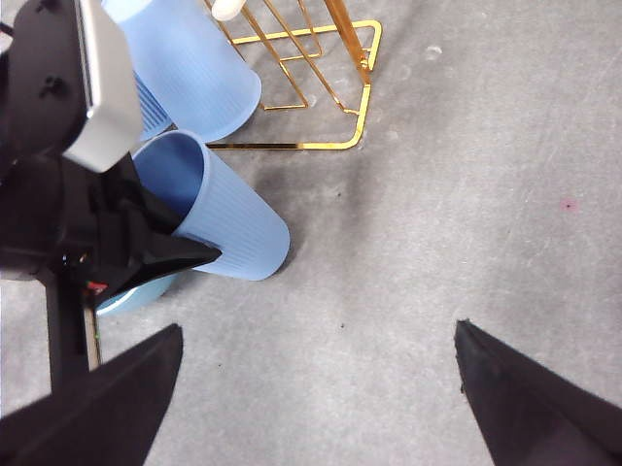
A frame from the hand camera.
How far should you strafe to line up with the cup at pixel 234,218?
5.0 centimeters left.
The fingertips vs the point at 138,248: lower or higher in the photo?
Lower.
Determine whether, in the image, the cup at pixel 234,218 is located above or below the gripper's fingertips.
Above.
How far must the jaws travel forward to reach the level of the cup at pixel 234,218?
13.6 centimeters.
